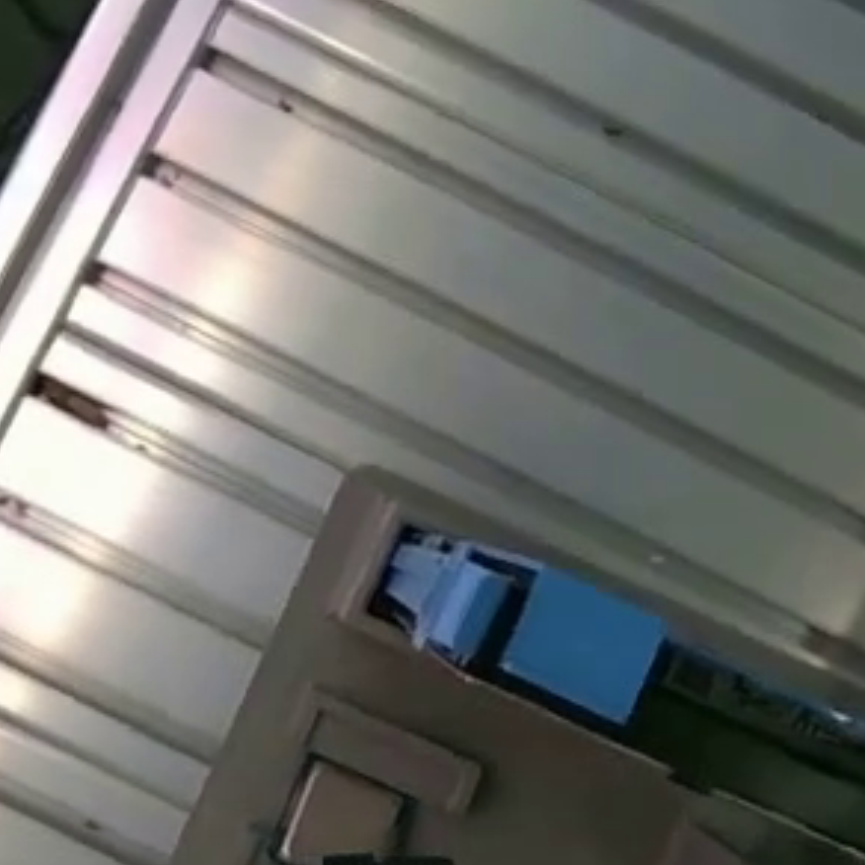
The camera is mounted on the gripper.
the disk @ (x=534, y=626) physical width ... 3 centimeters
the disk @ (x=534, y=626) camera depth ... 22 centimeters
